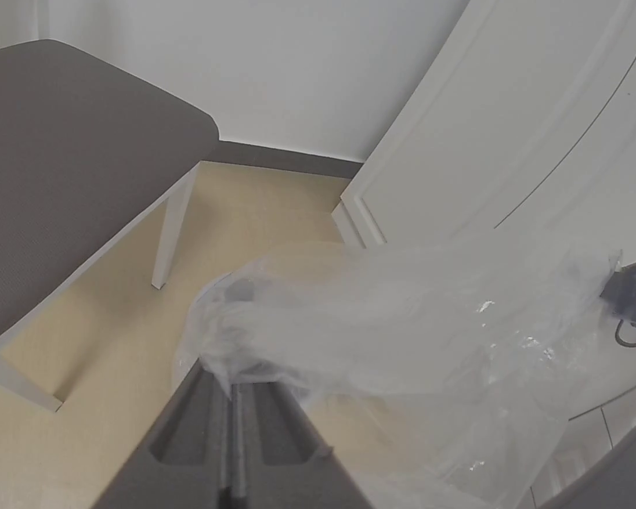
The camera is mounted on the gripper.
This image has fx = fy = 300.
Are the camera and pixel (x=374, y=111) separated by more than 240cm? Yes or no? Answer: No
Along the viewing direction, how far away is pixel (x=48, y=102) (cm)? Answer: 21.0cm
Compute the depth of pixel (x=342, y=122) in camera coordinates. Report lengths in cm. Answer: 100.3cm
Who's closer to the camera, pixel (x=46, y=343) or pixel (x=339, y=144)? Answer: Pixel (x=46, y=343)
How much distance separates the camera from pixel (x=83, y=37) (cm)? Answer: 43.3cm
Can you tell how far pixel (x=470, y=15) is from the camera (cm)? Answer: 56.3cm
